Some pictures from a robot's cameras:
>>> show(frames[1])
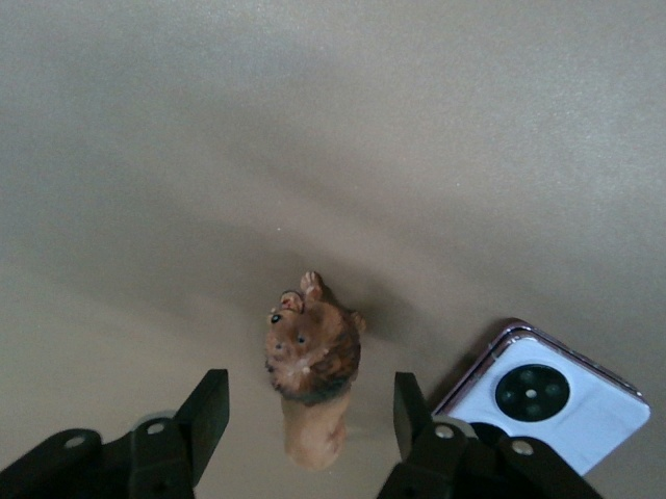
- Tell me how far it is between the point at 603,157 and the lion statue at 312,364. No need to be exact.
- ~137 mm
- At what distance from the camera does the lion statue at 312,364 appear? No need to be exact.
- ~124 mm
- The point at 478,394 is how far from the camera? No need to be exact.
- ~176 mm
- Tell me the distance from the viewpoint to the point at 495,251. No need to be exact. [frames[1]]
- ~175 mm
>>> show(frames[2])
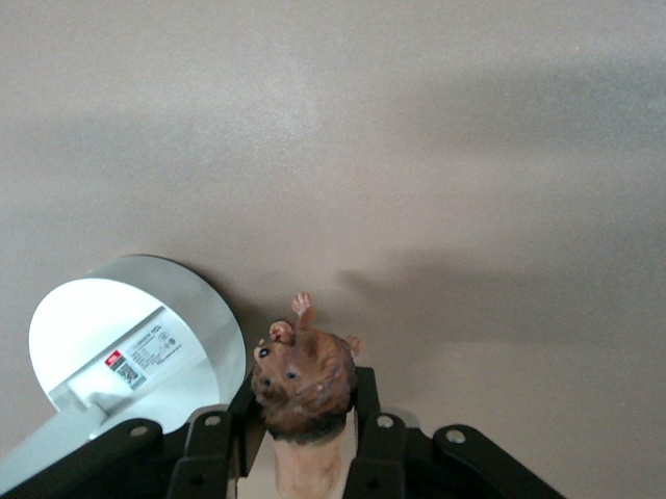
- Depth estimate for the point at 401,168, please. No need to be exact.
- ~193 mm
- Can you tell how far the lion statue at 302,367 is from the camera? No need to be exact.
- ~118 mm
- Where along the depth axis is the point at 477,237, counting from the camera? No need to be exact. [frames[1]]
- ~174 mm
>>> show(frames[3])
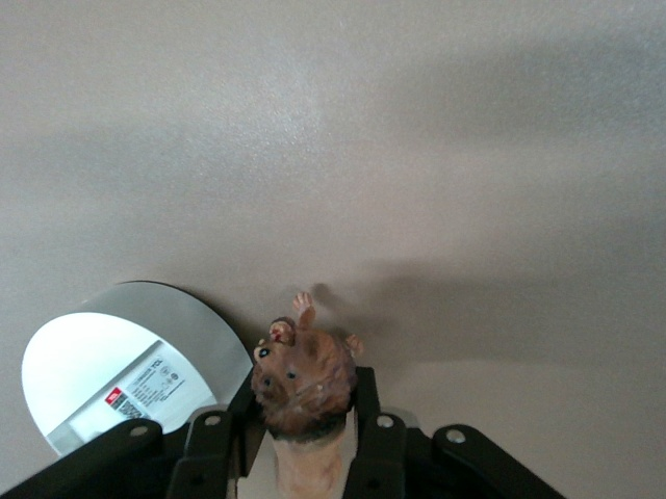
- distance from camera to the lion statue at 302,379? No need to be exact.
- ~116 mm
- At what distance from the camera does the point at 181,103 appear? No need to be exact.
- ~178 mm
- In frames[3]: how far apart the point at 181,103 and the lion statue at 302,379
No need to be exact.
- ~134 mm
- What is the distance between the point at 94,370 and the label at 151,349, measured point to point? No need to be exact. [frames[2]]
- ~43 mm
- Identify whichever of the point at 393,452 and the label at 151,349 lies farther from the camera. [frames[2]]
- the label at 151,349
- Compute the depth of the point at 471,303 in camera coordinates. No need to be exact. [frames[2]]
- ~208 mm
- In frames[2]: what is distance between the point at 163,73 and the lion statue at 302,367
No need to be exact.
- ~166 mm
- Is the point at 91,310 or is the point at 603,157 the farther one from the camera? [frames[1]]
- the point at 91,310
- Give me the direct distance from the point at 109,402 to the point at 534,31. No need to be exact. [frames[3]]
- ~258 mm
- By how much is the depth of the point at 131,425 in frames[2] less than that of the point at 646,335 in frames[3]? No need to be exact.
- 58 mm
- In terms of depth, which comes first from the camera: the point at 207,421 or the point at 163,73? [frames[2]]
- the point at 207,421
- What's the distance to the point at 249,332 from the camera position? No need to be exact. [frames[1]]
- ~208 mm
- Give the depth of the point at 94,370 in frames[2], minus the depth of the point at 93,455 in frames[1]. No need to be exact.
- 131 mm
